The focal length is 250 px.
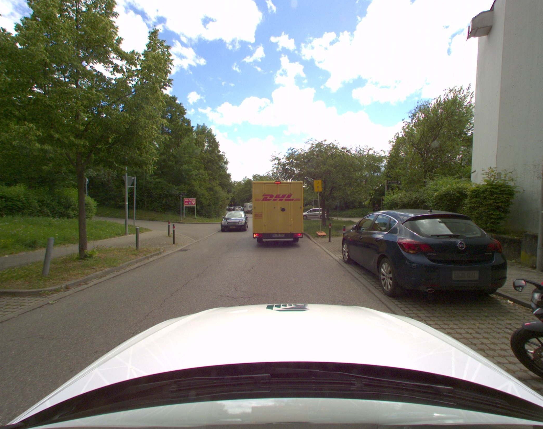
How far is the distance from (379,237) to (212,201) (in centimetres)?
2629

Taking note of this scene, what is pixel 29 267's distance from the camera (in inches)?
239

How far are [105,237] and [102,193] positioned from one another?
57.9ft

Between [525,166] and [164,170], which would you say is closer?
[525,166]

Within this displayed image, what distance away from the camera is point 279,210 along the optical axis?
1024cm

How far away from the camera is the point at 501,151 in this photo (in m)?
7.65

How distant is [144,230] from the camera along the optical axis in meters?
15.8

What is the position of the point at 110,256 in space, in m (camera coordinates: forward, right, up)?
(7.36, -4.47, -1.16)

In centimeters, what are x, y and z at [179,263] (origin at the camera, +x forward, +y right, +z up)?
(747, -261, -138)

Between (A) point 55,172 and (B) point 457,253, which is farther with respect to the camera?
(A) point 55,172

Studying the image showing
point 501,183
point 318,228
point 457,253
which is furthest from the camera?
point 318,228

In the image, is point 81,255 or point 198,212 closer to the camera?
point 81,255

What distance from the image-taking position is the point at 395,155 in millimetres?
20397

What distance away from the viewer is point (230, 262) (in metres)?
7.42

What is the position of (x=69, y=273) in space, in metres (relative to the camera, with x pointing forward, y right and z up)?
(5.77, -4.35, -1.24)

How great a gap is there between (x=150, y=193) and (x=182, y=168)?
404 cm

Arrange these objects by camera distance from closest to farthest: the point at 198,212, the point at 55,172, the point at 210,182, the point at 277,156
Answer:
the point at 55,172 → the point at 277,156 → the point at 198,212 → the point at 210,182

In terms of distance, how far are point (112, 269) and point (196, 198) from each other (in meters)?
22.1

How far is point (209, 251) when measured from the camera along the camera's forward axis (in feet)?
31.0

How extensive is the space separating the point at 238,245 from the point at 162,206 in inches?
755

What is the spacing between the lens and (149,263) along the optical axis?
761 centimetres

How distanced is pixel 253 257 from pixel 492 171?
8424mm

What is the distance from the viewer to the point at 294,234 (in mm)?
10151
